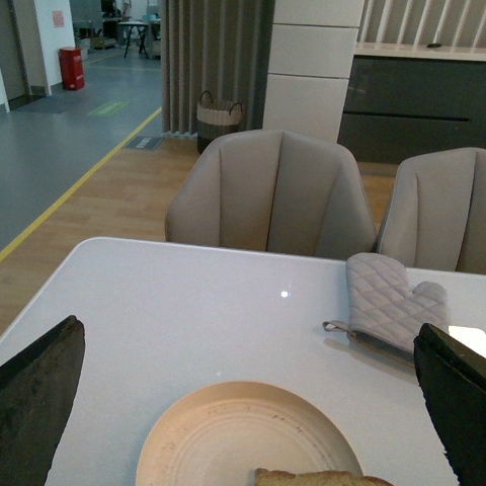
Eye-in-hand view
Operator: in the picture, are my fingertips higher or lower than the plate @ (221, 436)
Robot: The fingertips are higher in the picture.
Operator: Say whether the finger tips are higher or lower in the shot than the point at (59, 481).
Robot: The finger tips are higher in the shot.
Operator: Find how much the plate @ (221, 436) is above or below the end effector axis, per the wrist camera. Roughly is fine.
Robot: Looks like 33 cm down.
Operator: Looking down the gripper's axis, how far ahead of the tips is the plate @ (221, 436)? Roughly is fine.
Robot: Close to 20 cm.
